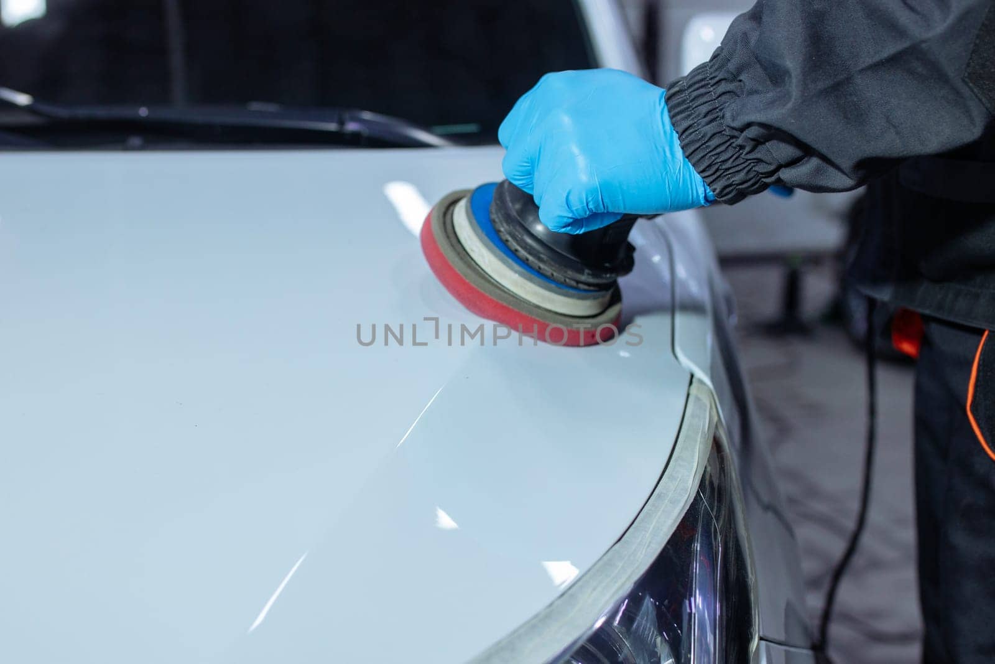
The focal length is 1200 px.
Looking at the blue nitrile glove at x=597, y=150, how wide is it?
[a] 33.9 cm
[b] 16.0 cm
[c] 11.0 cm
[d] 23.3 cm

c

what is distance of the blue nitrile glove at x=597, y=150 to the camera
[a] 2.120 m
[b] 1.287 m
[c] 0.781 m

c

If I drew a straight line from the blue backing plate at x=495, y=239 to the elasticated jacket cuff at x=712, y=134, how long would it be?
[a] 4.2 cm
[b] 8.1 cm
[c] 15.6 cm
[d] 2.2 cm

c

